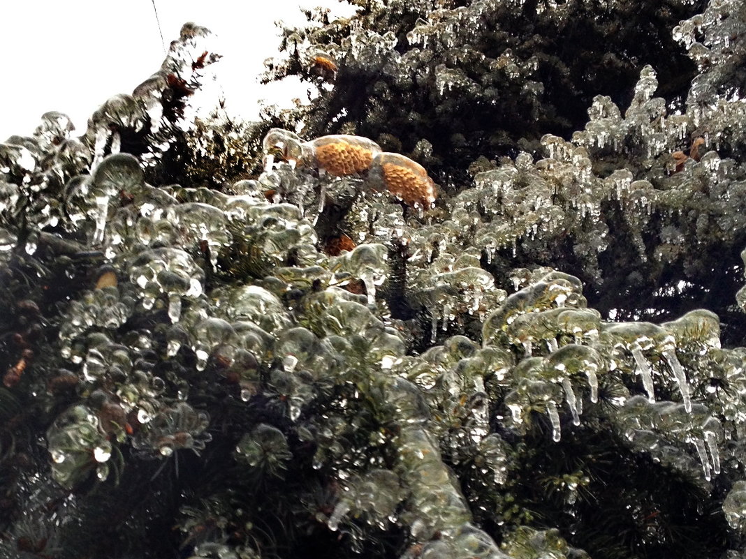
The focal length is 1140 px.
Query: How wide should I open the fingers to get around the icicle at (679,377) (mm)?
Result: 8 mm
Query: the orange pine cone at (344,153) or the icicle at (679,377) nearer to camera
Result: the icicle
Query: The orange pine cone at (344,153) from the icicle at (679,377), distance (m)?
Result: 0.564 m
